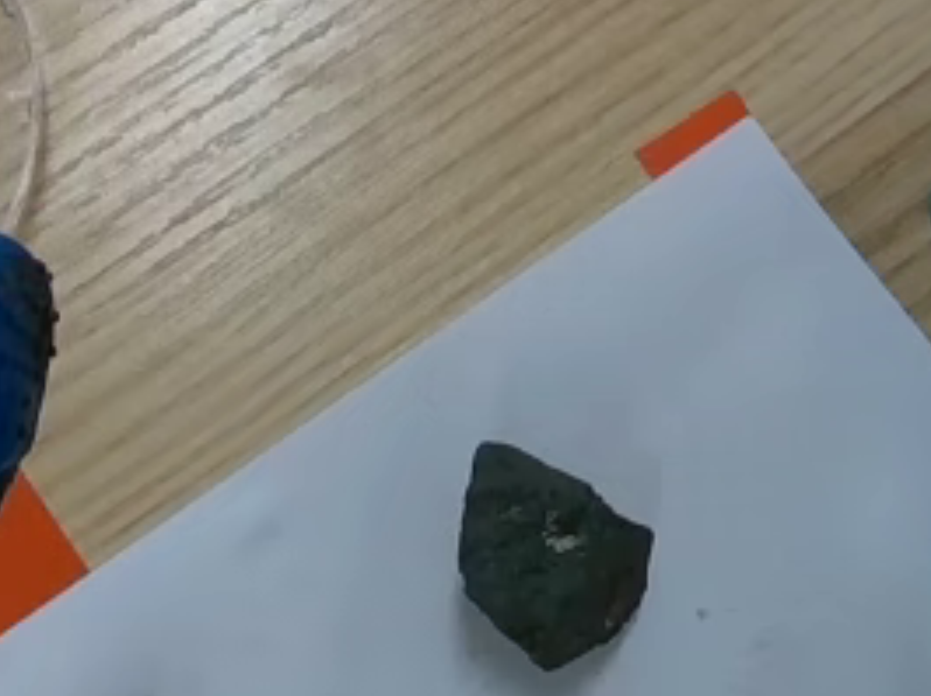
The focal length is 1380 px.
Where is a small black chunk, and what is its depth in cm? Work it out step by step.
Position in the image: (551, 557)
Edges: (467, 505), (626, 620)
Size in the image = √((626 − 467)² + (620 − 505)²) = 196 px
Real size ≈ 2.6 cm
Distance = focal length × real size / size in the image = 1380 × 2.6 / 196 = 18.3 cm
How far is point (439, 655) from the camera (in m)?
0.182
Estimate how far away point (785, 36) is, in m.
0.211
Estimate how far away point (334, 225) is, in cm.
19.6
